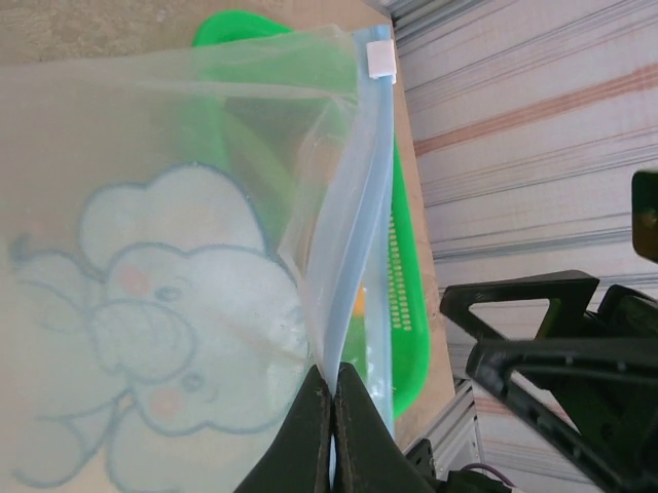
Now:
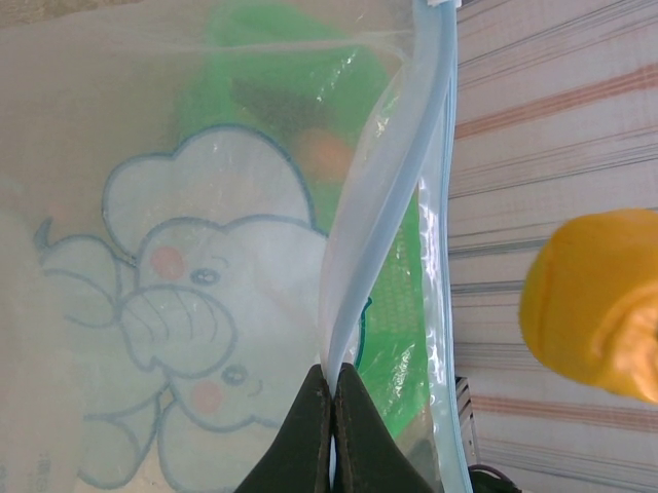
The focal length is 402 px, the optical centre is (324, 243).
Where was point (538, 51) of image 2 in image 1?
[536, 55]
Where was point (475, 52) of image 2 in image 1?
[475, 57]
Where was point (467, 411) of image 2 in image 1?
[470, 413]
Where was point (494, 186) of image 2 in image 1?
[494, 188]
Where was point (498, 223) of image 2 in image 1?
[499, 225]
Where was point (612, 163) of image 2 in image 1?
[611, 164]
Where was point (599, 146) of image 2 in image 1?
[599, 147]
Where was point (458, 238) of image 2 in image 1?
[461, 240]
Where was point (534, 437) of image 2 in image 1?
[537, 439]
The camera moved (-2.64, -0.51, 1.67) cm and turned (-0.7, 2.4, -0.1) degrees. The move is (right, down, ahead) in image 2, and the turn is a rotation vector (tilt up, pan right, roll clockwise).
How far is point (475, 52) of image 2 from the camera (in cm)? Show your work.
In image 1: (475, 57)
Lens distortion: small
With the camera's turn undone = (475, 57) rotated by (0.7, -2.4, 0.1) degrees = (457, 54)
Disparity in x = 457 − 475 = -18 px
Pixels from centre = 457 − 324 = 133 px
Depth = (focal length × move right − pixels from centre × move ahead) ÷ disparity = (402 × (-2.64) − 133 × 1.67) ÷ (-18) = (-1061.28 − 222.11) ÷ (-18) = -1283.39 ÷ (-18) = 71.3 cm
